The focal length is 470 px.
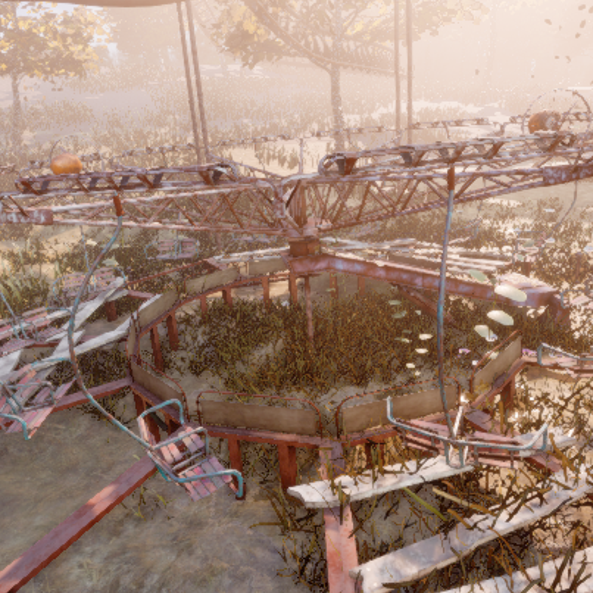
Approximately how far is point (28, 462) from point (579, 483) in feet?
25.0

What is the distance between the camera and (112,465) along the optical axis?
7.48 m

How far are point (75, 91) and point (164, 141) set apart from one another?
91.6 ft

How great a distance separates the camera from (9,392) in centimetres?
555

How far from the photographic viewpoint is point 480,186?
893 inches

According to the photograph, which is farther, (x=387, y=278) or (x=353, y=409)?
(x=387, y=278)

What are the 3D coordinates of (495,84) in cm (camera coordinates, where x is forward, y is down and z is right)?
(6169, -2828, 2630)

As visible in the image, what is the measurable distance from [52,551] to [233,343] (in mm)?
5644

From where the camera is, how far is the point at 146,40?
57.5 metres

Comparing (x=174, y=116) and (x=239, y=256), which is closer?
(x=239, y=256)

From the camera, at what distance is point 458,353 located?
28.1 feet

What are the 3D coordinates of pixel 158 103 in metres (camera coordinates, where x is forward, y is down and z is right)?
(50.63, -21.61, -15.48)

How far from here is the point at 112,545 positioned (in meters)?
5.74

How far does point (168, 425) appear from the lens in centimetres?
657

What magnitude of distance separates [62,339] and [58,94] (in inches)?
2211

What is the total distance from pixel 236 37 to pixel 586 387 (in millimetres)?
26602

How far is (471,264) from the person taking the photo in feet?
37.3

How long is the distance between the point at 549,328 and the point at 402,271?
277cm

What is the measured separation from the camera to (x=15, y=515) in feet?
20.8

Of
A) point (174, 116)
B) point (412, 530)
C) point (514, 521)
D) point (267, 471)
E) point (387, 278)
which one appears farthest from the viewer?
point (174, 116)

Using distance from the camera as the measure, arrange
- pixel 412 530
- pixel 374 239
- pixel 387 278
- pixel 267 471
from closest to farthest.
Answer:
pixel 412 530, pixel 267 471, pixel 387 278, pixel 374 239

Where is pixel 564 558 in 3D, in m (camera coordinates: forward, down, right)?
(3.65, 1.89, 1.94)

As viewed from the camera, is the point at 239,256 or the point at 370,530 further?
the point at 239,256
